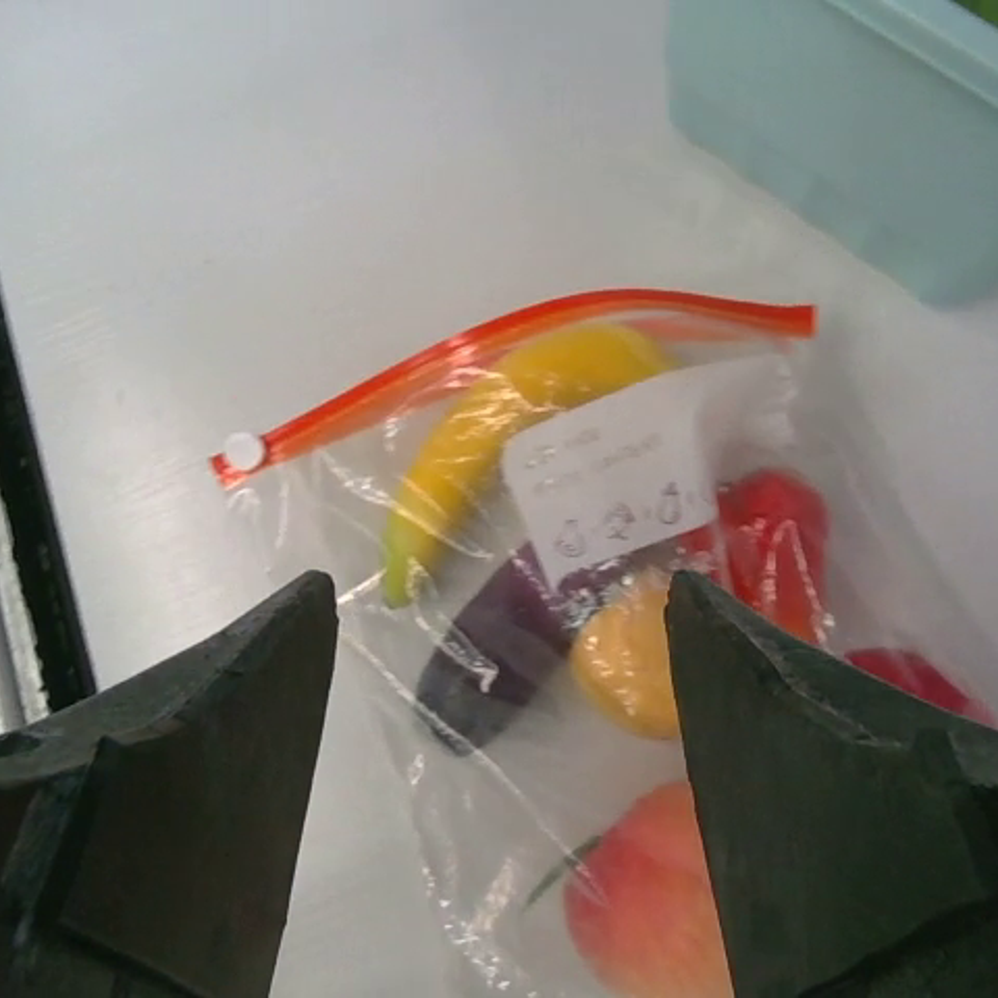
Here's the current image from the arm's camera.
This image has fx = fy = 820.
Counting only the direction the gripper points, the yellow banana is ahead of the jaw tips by 6.0 in.
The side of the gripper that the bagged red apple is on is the right.
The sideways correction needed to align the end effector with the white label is 1.5 in to the right.
